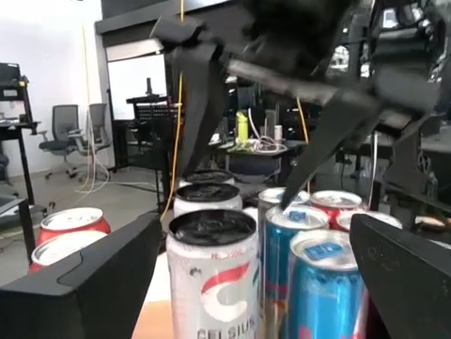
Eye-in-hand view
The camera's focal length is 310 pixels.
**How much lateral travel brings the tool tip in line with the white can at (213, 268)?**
About 0.7 in left, I think.

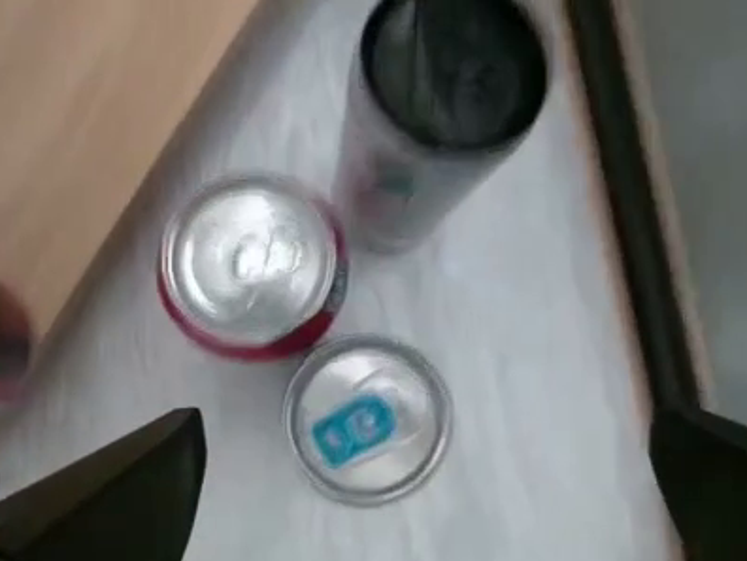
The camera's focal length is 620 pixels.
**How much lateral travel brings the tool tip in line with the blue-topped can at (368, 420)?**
About 0.4 in left, I think.

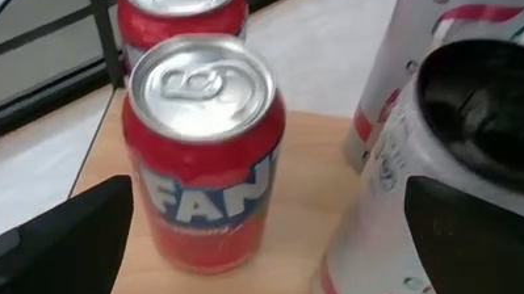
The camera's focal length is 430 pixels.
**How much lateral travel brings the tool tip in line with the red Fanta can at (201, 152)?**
About 0.7 in left, I think.

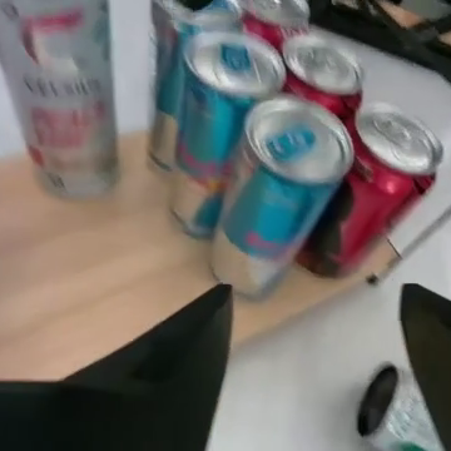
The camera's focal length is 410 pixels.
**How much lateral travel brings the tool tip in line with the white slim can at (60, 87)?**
About 4.8 in left, I think.

